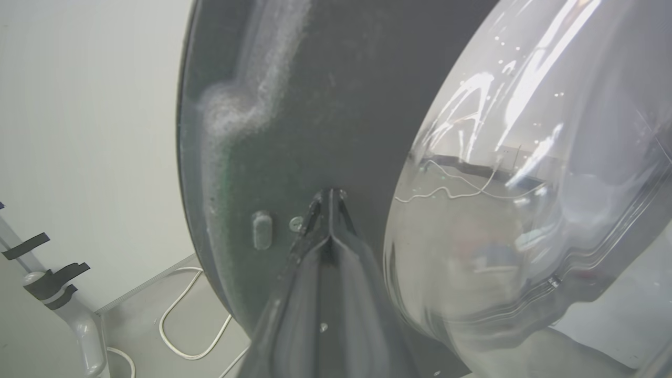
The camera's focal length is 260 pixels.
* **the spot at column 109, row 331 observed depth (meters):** 0.713
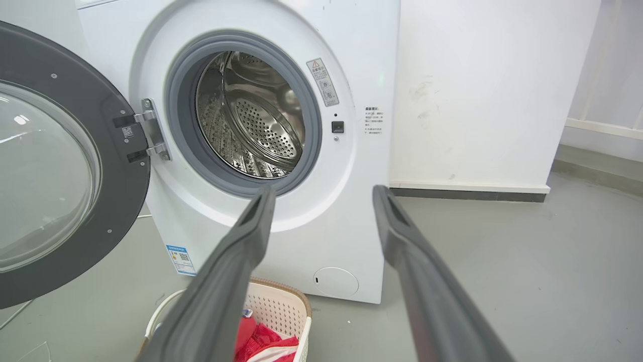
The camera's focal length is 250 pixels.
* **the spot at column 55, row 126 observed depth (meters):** 0.399
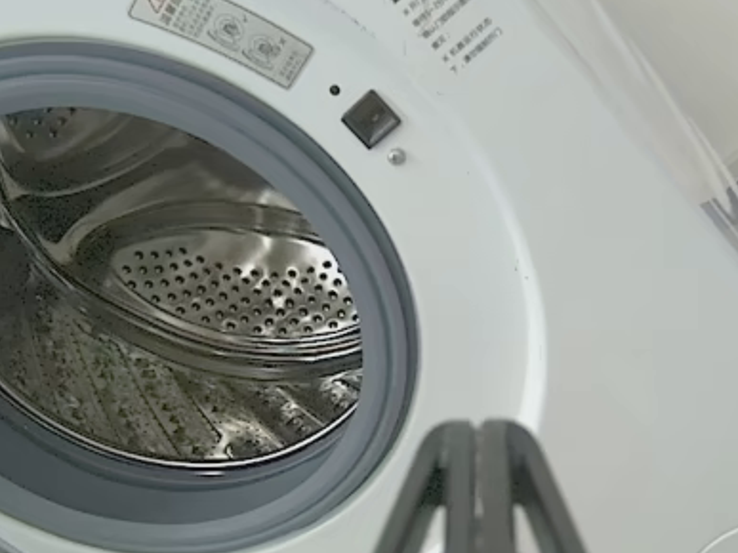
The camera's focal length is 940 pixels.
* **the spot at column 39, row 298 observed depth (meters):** 0.935
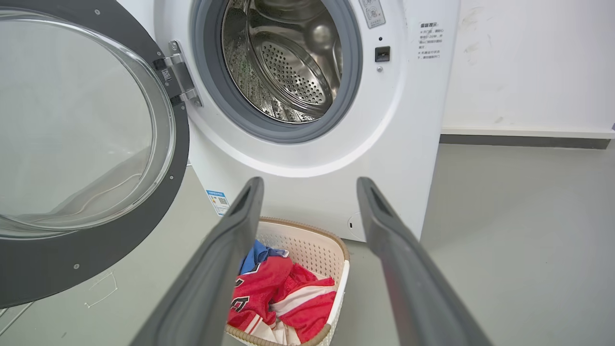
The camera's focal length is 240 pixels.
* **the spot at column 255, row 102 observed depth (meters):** 0.605
